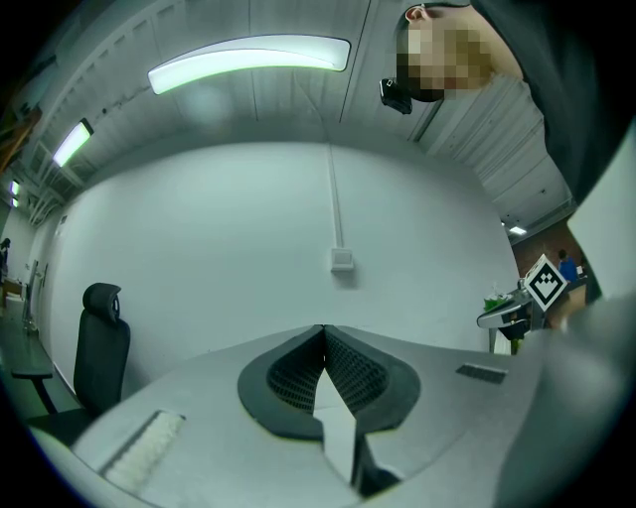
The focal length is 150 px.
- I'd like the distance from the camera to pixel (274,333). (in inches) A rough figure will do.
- 19 inches
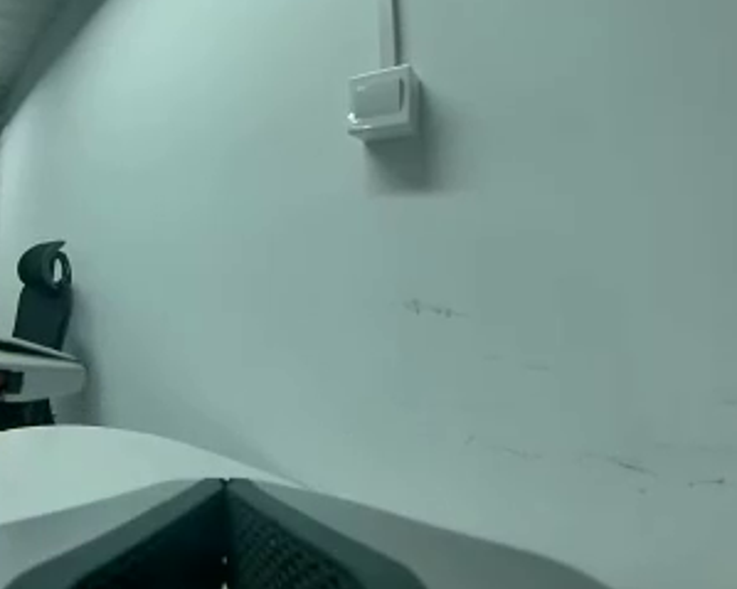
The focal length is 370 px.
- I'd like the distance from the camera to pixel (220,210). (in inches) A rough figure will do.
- 26 inches
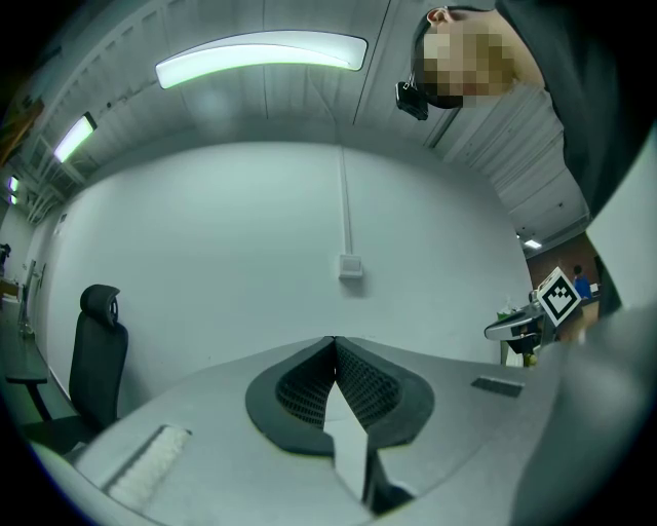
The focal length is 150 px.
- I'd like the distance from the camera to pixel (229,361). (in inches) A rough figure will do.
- 17 inches
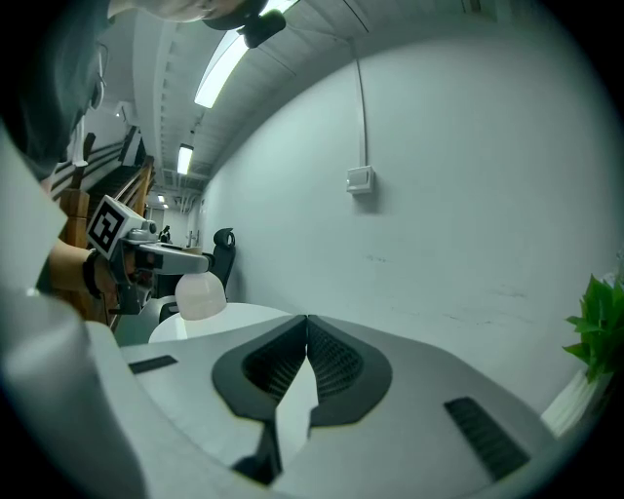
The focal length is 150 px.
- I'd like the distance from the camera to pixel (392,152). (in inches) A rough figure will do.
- 16 inches
